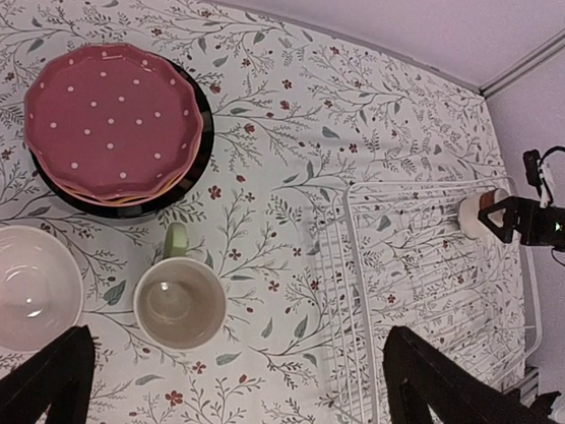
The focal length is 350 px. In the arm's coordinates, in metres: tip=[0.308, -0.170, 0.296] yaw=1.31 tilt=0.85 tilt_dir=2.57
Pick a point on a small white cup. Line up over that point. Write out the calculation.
Small white cup: pixel (181, 301)
Going straight down, the gripper lands at: (159, 313)
Gap right in the image ≈ 0.021 m
Gap up in the image ≈ 0.012 m
Image right, in the arm's axes = (cos(yaw), sin(yaw)) = (cos(1.31), sin(1.31)) = (0.258, 0.966)
Image up, in the arm's axes = (-sin(yaw), cos(yaw)) = (-0.966, 0.258)
Move = gap right × image right + gap up × image up = 0.021 × (0.258, 0.966) + 0.012 × (-0.966, 0.258) = (-0.006, 0.023) m
Goal = tip + move = (0.308, -0.170) + (-0.006, 0.023) = (0.302, -0.147) m
Distance to move = √((-0.006)² + 0.023²) = 0.024 m
Lined up to begin with (within 0.02 m)? 0.024 ≥ 0.02, so no
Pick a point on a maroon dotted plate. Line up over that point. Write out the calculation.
Maroon dotted plate: pixel (113, 121)
Going straight down, the gripper lands at: (159, 313)
Gap right in the image ≈ -0.061 m
Gap up in the image ≈ 0.194 m
Image right, in the arm's axes = (cos(yaw), sin(yaw)) = (cos(1.31), sin(1.31)) = (0.258, 0.966)
Image up, in the arm's axes = (-sin(yaw), cos(yaw)) = (-0.966, 0.258)
Move = gap right × image right + gap up × image up = -0.061 × (0.258, 0.966) + 0.194 × (-0.966, 0.258) = (-0.203, -0.009) m
Goal = tip + move = (0.308, -0.170) + (-0.203, -0.009) = (0.105, -0.179) m
Distance to move = √((-0.203)² + (-0.009)²) = 0.203 m
Lined up to begin with (within 0.02 m)? 0.203 ≥ 0.02, so no
